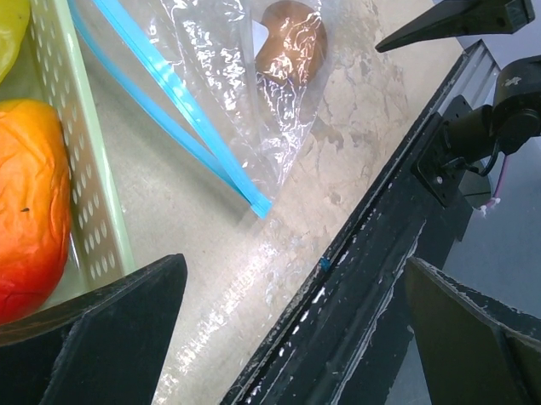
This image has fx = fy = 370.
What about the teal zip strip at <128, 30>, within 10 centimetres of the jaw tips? No
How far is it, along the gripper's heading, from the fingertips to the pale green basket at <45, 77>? Approximately 11.4 centimetres
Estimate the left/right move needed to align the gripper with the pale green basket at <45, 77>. 14.8 centimetres to the left
